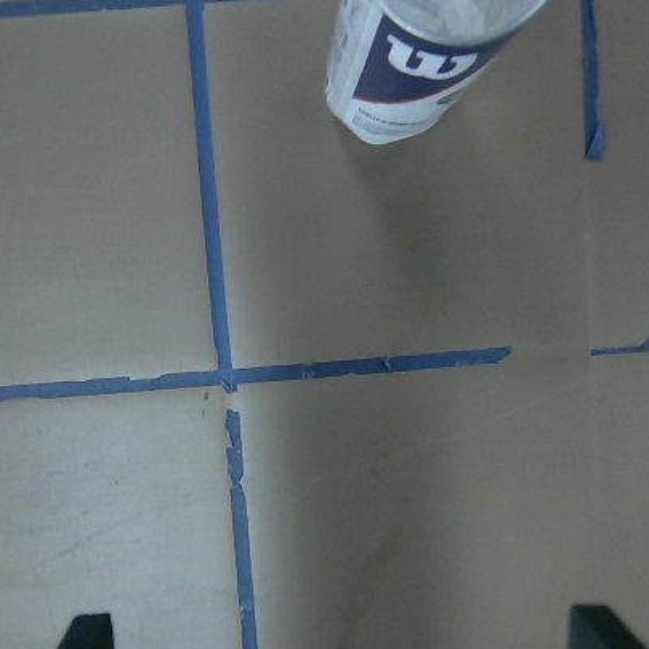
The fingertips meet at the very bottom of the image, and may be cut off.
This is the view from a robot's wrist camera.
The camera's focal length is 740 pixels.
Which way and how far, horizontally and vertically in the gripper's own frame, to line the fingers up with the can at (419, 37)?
right 3.9 centimetres and up 16.4 centimetres
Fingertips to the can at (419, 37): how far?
approximately 21.2 centimetres
